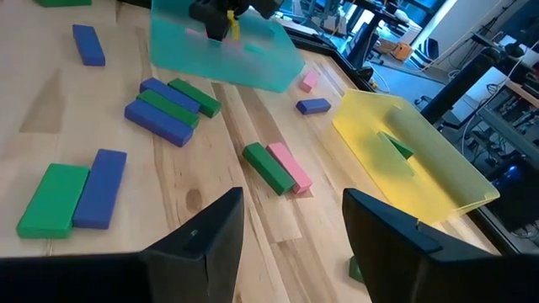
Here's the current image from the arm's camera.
1. If I push the blue block at x=93, y=215 from its right side, will it move away from the centre or toward the centre of the photo?
Away from the centre.
2. After a 180-degree roll of the camera about its lens axis, is the blue-purple block at x=141, y=113 pictured to the right or left of the small pink plastic bar block at x=278, y=150?
Right.
3. Reading the camera's view from left to right, is the gripper reached after the blue-purple block at x=141, y=113?
Yes.
4. In a left-right mirrored copy of this photo, which side shows the blue block at x=93, y=215, right or left?
Right.
5. Rebuilding this photo as paper cutout layers, should the blue block at x=93, y=215 be placed in front of the small pink plastic bar block at x=278, y=150?
Yes.
6. Stitching this image onto the right end of a panorama, would the green block at x=45, y=220 sit nearer the stitch line than the far edge?
Yes.
